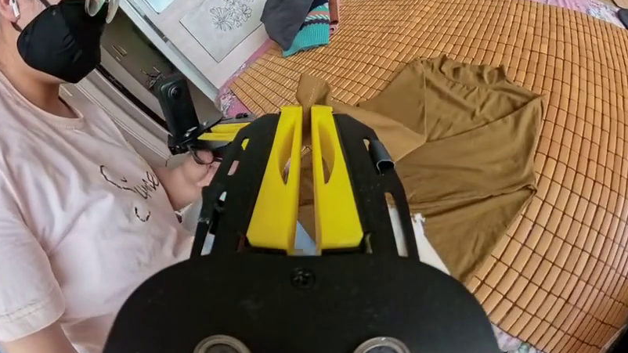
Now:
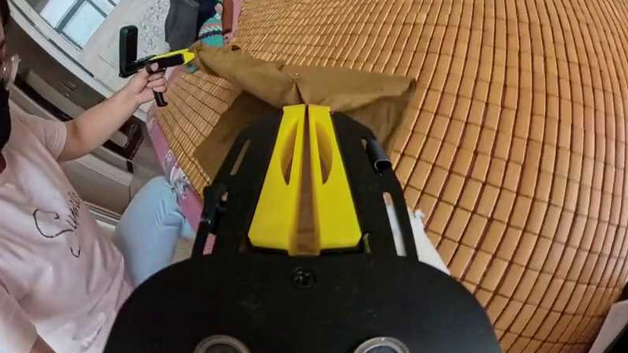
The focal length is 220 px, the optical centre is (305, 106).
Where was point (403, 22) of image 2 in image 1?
[530, 49]
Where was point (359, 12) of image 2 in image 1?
[488, 31]
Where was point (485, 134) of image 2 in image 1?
[594, 146]
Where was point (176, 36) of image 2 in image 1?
[277, 17]
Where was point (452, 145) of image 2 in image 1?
[576, 152]
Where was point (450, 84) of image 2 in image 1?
[571, 107]
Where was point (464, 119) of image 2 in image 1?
[582, 134]
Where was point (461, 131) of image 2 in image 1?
[581, 142]
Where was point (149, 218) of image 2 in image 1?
hidden
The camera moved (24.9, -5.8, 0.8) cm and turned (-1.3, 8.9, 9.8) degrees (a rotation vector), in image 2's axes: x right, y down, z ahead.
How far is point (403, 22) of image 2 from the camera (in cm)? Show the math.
Match in image 1: (530, 49)
Lens distortion: too large to triangulate
Depth by eye ≈ 42.3 cm
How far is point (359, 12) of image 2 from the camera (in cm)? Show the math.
Match in image 1: (488, 31)
Lens distortion: too large to triangulate
Depth by eye ≈ 51.9 cm
